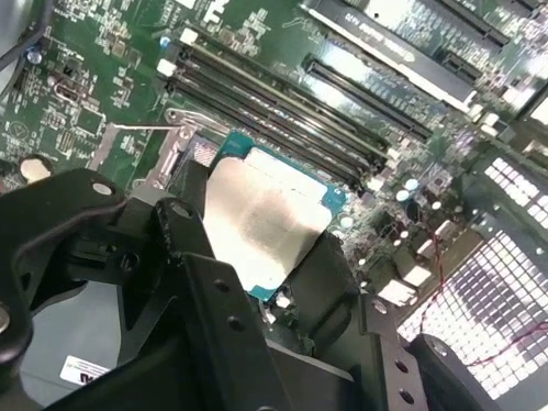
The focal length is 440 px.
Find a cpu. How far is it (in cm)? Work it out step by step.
Location: (269, 222)
Opposite edges: (208, 179), (309, 251)
Apparent span = √((309 - 208)² + (251 - 179)²) = 124 px
Actual span ≈ 4.3 cm
Depth = focal length · actual span / apparent span = 440 · 4.3 / 124 = 15.3 cm
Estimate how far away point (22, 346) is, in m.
0.060
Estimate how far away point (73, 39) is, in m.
0.254
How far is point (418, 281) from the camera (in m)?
0.307
